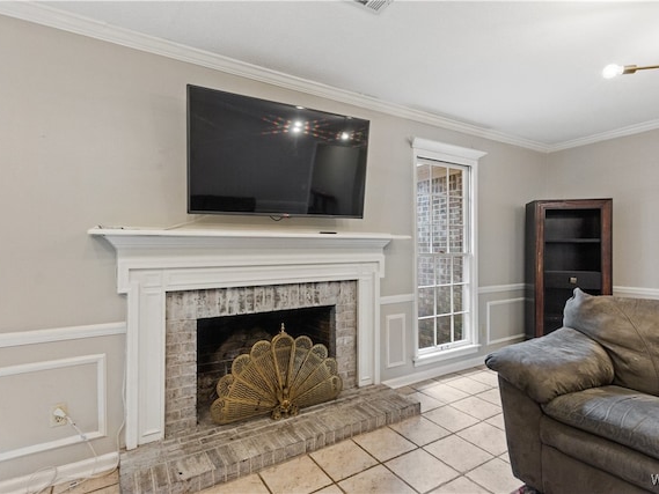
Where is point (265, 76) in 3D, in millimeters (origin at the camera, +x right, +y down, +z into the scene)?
(-460, -1232, 2566)

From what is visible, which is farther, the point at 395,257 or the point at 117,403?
the point at 395,257

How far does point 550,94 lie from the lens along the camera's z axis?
2915 millimetres

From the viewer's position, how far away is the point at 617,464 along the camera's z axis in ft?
4.75

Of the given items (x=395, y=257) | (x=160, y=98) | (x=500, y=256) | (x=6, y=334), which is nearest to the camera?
(x=6, y=334)

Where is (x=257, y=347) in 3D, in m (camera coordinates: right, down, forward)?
(-0.49, 0.69, 2.45)

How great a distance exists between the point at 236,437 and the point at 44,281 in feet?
4.67

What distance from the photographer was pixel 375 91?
2895 mm

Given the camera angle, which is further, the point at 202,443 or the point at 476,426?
the point at 476,426

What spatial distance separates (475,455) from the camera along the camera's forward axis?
2.22m

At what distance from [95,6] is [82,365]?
1.96 m

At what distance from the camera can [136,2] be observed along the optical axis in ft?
6.13

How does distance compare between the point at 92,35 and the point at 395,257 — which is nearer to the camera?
the point at 92,35

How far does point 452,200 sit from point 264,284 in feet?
7.31

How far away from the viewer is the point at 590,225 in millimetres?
4006

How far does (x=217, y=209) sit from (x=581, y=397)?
222 centimetres

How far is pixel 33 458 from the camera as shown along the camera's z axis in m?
1.92

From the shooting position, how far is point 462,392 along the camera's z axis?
3.16 meters

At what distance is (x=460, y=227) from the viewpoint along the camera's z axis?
3.75 m

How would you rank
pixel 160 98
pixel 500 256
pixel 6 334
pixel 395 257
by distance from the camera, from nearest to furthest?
pixel 6 334 < pixel 160 98 < pixel 395 257 < pixel 500 256

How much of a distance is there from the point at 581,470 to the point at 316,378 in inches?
63.8

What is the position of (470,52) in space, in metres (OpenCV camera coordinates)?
(0.92, -1.27, 2.29)

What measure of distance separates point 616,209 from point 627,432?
328 cm
